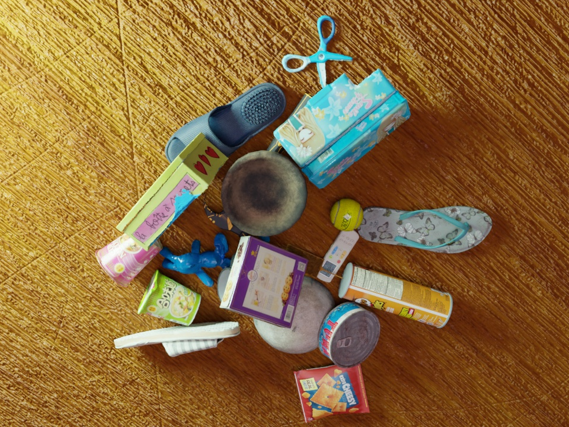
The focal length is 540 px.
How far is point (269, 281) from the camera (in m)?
1.034
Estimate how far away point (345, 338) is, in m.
1.103
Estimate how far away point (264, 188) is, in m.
1.002
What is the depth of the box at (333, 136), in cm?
101.8
